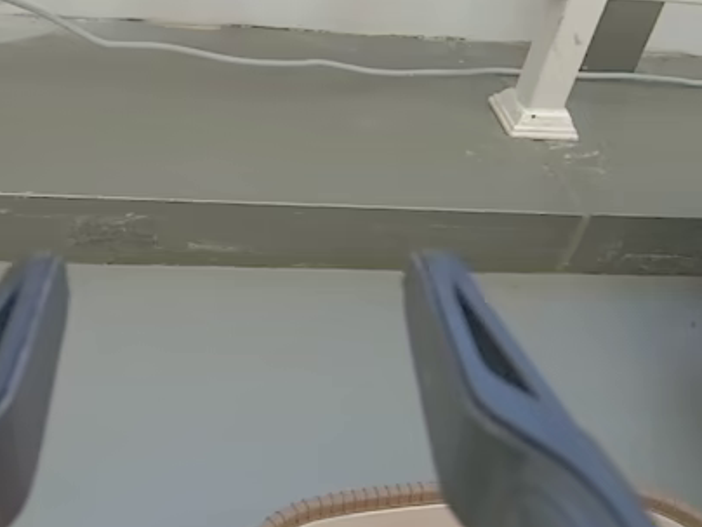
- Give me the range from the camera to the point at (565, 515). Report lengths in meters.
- 0.08 meters
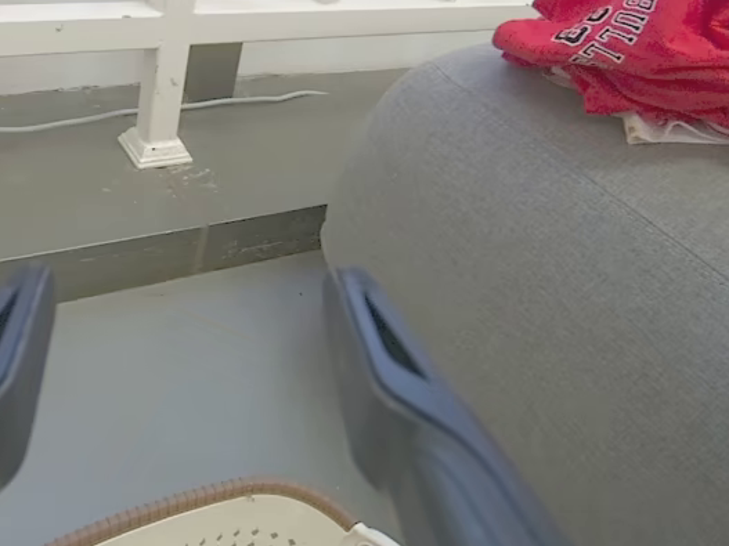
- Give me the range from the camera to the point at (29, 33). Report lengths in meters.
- 0.59 meters
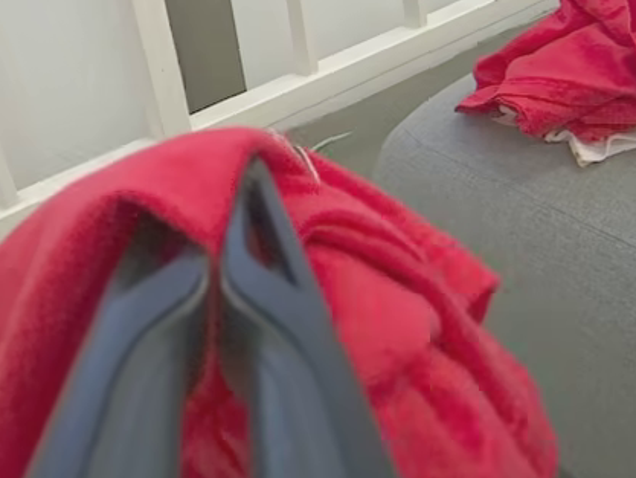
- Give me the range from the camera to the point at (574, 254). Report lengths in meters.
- 0.56 meters
